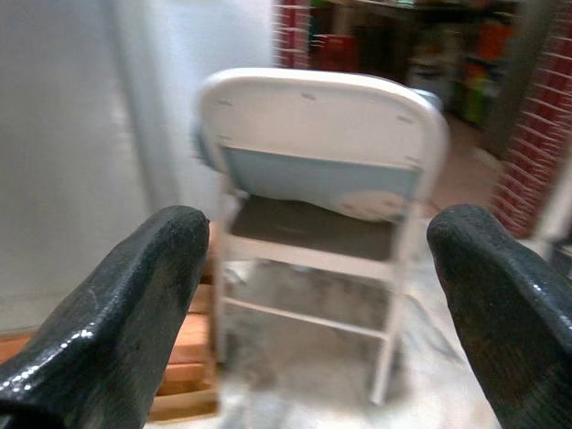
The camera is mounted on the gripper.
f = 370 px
Between the spot at (106, 292) and the spot at (389, 95), the one that lies farther from the camera is the spot at (389, 95).
Between the spot at (406, 144) and the spot at (191, 44), the one that lies farther from the camera is the spot at (191, 44).
Between the spot at (267, 328) and the spot at (564, 144), the one that lies farther from the camera is the spot at (564, 144).
